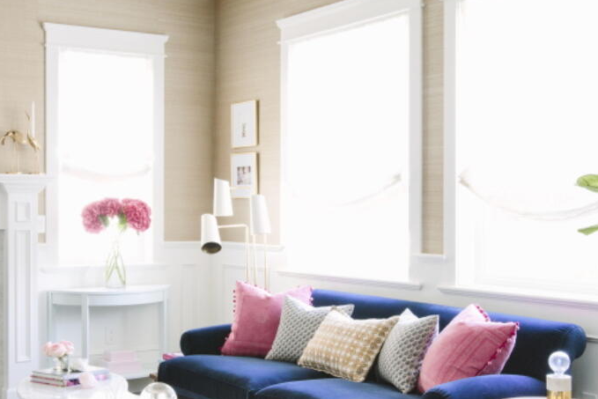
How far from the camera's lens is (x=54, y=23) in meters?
6.02

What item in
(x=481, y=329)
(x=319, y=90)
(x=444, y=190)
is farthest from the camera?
(x=319, y=90)

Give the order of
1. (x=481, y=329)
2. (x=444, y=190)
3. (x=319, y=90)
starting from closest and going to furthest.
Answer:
(x=481, y=329), (x=444, y=190), (x=319, y=90)

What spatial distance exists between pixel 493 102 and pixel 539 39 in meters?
0.39

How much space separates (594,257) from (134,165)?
3407mm

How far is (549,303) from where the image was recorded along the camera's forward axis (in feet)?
13.8

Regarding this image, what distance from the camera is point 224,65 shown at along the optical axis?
6695 mm

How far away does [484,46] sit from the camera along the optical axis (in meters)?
4.66

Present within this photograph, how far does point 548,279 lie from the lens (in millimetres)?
4387

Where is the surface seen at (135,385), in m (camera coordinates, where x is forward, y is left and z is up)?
(6.23, 1.17, -1.33)

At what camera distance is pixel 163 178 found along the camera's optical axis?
650 centimetres

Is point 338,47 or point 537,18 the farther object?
point 338,47

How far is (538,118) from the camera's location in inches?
174

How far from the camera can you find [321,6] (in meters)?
5.72

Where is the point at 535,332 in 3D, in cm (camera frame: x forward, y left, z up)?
(397, -104, -59)

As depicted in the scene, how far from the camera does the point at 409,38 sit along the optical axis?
504cm

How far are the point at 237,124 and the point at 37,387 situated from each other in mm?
2965

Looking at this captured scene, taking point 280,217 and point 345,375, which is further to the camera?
point 280,217

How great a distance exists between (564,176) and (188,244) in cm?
314

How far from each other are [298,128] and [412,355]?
226cm

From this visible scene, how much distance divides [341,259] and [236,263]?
1.06 m

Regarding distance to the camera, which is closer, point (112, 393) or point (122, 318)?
point (112, 393)

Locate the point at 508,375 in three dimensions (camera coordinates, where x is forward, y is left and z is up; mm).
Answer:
(3813, -885, -748)
